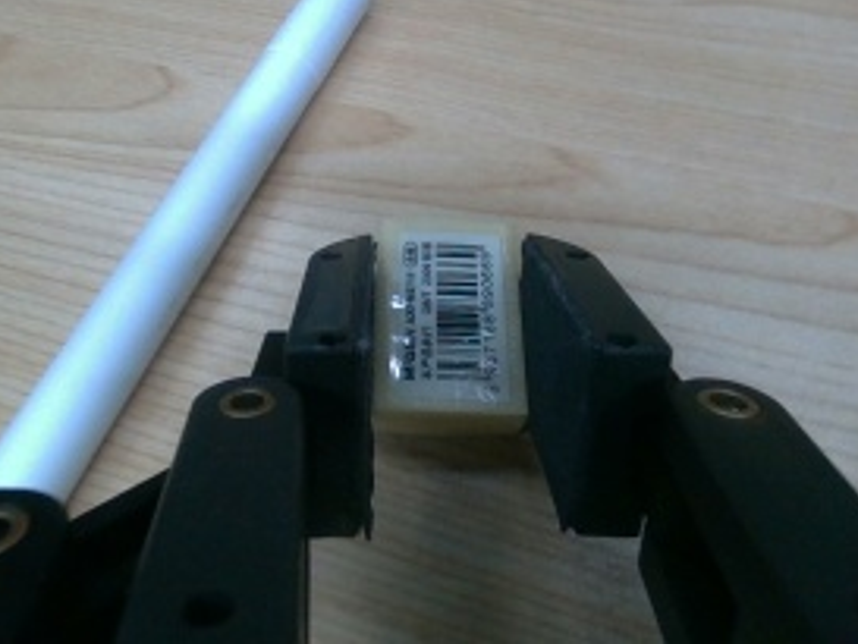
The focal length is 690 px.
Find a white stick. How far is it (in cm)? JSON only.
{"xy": [39, 457], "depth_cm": 9.8}
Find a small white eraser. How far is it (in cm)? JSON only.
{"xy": [447, 259], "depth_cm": 9.5}
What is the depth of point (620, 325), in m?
0.075
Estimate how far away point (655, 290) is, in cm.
11.6
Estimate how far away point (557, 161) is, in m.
0.130
